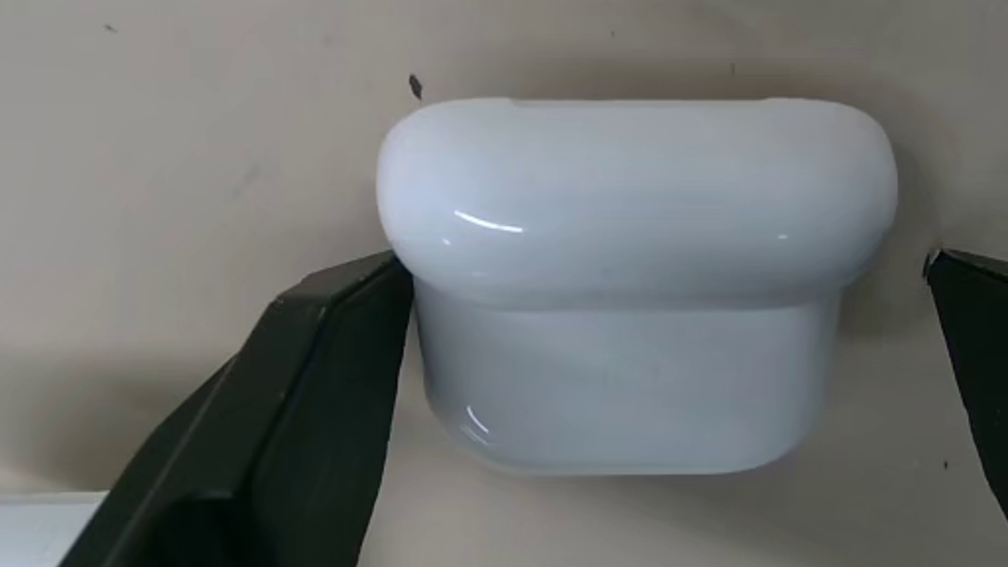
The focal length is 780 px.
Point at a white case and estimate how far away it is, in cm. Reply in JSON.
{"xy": [636, 276], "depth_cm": 7.5}
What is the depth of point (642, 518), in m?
0.109
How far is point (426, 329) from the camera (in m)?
0.090
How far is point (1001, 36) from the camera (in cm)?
9.0
